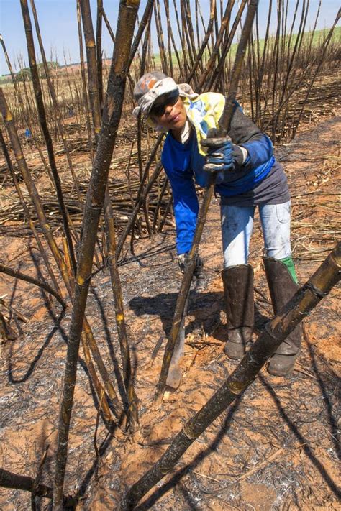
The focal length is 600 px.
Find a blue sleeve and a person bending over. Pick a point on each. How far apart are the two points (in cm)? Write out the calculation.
Blue sleeve: pixel (181, 190), depth ≈ 254.6 cm
Person bending over: pixel (234, 194), depth ≈ 244.9 cm
Offset across the image ≈ 21.8 cm
Depth offset = 254.6 - 244.9 = 9.7 cm
Total distance = sqrt(offset across the image^2 + depth offset^2) = sqrt(21.8^2 + 9.7^2) = 23.9 cm
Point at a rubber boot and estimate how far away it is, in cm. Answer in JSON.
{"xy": [279, 300], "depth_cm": 252.5}
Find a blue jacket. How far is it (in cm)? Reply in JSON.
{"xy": [227, 181], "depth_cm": 236.2}
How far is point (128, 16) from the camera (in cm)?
123.2
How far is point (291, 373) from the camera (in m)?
2.50
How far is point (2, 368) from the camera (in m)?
2.88
